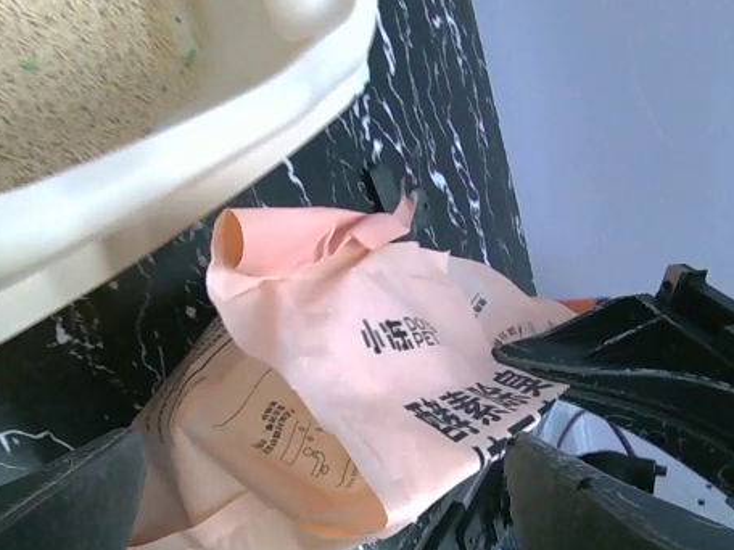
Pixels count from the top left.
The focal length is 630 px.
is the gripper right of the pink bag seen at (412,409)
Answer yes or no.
no
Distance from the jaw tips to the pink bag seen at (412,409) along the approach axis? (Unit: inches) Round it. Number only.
2
